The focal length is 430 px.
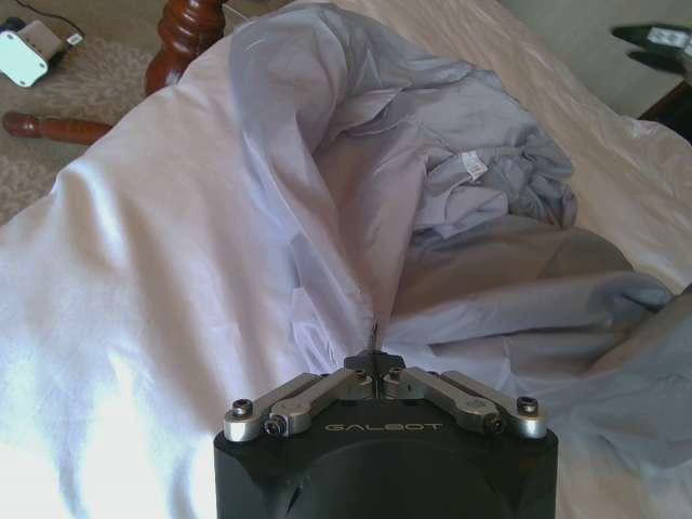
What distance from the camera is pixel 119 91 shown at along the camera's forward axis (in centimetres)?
118.5

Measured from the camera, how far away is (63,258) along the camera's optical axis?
210mm

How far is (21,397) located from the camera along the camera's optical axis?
17.9cm

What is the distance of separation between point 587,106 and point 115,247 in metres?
1.45

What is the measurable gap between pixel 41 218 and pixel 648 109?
4.22 m

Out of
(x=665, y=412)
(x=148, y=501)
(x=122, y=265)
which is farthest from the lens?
(x=665, y=412)

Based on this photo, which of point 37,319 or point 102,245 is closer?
point 37,319

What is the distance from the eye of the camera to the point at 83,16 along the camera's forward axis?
1.29 metres

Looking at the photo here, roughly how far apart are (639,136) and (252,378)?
191.7 centimetres

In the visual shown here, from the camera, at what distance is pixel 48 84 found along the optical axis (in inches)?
42.09

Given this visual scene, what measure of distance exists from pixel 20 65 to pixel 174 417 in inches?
46.10

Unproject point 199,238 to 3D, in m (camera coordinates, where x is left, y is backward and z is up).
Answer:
(0.089, -0.254, 0.016)

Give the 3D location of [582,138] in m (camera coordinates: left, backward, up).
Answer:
(-0.533, -0.963, 0.287)

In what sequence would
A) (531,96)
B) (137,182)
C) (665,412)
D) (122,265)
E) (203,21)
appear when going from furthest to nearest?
1. (531,96)
2. (203,21)
3. (665,412)
4. (137,182)
5. (122,265)

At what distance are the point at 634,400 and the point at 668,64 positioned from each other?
303mm

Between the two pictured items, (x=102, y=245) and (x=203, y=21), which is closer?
(x=102, y=245)

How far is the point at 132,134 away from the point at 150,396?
0.568 ft

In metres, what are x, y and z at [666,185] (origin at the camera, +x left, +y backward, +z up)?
(-0.931, -1.235, 0.233)

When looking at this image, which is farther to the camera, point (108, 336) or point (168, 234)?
point (168, 234)

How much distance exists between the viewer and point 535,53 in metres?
1.38

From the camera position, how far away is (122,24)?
4.494 feet

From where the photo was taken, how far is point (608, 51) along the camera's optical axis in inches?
124.72

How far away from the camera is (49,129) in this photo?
0.90m
